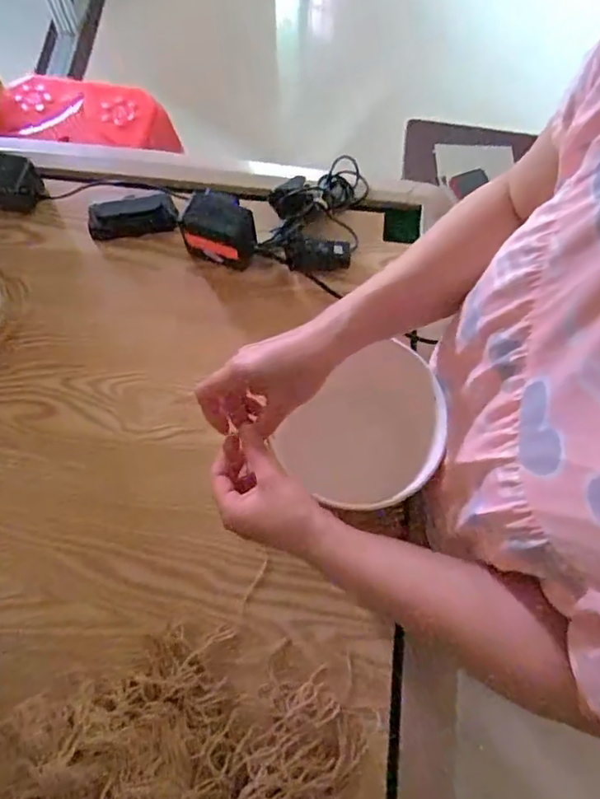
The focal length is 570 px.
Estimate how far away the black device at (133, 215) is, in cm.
71.3
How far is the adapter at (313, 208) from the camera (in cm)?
70.6
